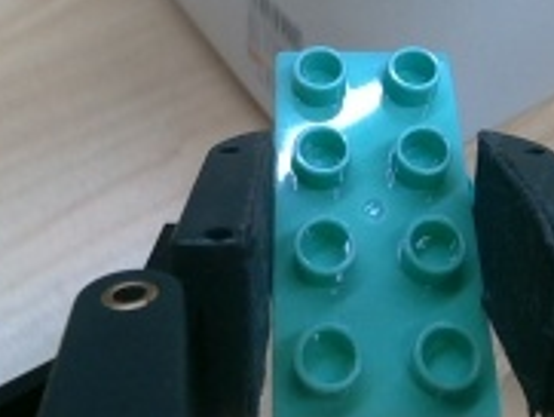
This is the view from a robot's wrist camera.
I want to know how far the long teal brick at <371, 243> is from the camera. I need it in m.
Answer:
0.106
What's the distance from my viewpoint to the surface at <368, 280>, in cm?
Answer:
10.0
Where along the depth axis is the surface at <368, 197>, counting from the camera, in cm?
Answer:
11.4
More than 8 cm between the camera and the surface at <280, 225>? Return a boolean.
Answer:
true
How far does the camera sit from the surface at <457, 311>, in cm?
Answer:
9.7
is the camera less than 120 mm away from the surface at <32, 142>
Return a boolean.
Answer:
false
